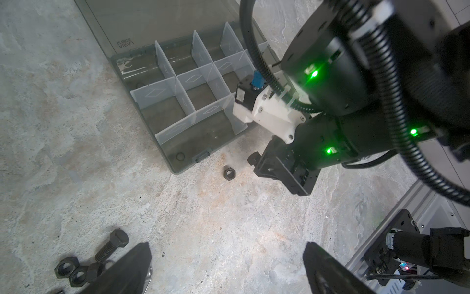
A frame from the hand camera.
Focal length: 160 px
Q: If the gripper visits the hex nut near column 69, row 263 and then comes home, is the homeward part of the trip rightward as seen from the wrist camera?
A: yes
Q: Sweeping right in the camera image, does the gripper travel toward or away from the bolt near column 118, row 241?
A: away from
